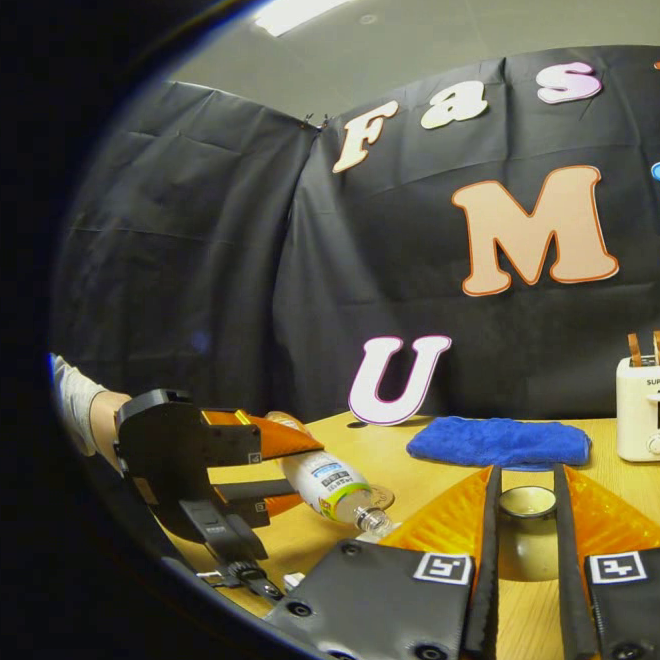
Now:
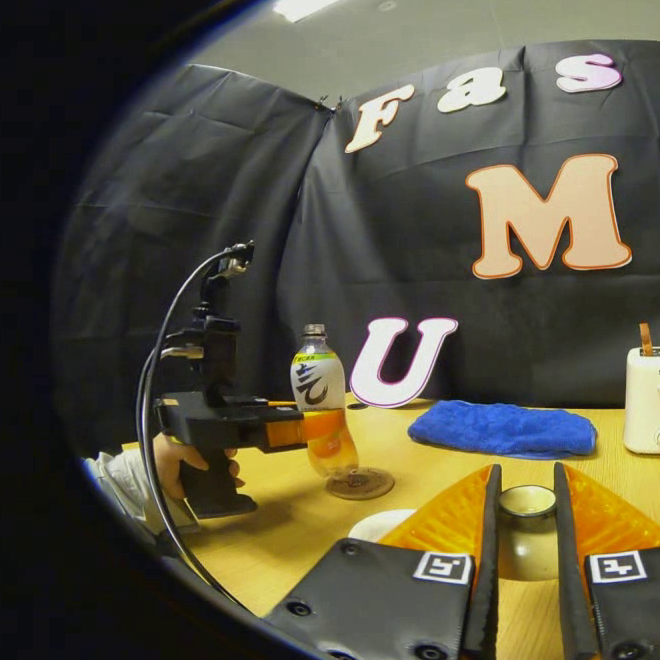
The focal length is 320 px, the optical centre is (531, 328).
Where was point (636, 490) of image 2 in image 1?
[630, 496]
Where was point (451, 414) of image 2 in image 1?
[448, 430]
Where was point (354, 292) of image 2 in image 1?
[348, 313]
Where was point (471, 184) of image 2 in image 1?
[457, 202]
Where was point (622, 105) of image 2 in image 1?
[603, 114]
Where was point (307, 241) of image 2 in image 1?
[300, 262]
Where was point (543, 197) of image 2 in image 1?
[528, 212]
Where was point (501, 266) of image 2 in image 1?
[490, 283]
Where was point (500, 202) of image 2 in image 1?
[486, 219]
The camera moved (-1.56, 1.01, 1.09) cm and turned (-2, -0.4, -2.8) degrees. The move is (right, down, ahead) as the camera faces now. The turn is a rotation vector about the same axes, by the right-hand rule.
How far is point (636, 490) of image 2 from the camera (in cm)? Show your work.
In image 1: (630, 496)
Lens distortion: too large to triangulate
Depth by eye: about 34.5 cm
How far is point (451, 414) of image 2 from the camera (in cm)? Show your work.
In image 1: (448, 430)
Lens distortion: too large to triangulate
Depth by eye: about 59.1 cm
